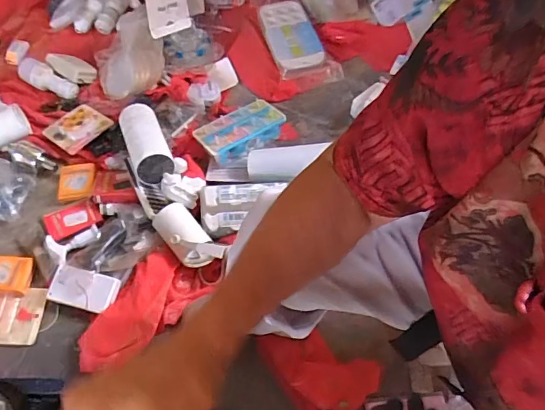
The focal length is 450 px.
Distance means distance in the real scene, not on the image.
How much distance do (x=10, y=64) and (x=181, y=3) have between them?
0.46 metres

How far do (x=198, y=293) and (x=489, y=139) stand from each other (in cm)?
66.2

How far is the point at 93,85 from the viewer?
3.587 ft

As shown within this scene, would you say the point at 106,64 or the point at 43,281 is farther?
the point at 106,64

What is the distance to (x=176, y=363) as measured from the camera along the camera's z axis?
231 mm

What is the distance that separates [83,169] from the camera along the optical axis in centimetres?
96.2

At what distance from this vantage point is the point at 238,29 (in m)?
1.26

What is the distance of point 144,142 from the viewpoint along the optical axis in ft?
2.91

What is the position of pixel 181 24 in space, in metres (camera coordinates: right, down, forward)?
(-0.218, -0.428, 1.097)

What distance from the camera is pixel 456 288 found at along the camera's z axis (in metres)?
0.32

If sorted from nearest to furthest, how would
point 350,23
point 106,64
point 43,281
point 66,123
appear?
point 43,281, point 66,123, point 106,64, point 350,23

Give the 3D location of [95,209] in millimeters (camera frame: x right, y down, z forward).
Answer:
(-360, 10, 901)

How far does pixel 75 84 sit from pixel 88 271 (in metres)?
0.50

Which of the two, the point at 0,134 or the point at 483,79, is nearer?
the point at 483,79

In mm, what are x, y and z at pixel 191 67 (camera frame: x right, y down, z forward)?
(-198, -329, 1102)

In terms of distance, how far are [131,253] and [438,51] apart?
71.1 centimetres

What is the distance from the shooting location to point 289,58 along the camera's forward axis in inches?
46.18

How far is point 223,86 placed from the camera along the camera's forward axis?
3.673ft

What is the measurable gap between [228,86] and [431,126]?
35.72 inches

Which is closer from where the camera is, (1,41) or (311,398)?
(311,398)

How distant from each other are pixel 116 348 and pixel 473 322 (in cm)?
63.5

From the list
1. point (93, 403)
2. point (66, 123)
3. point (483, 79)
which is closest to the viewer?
point (93, 403)

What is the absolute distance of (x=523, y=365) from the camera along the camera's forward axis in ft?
0.81
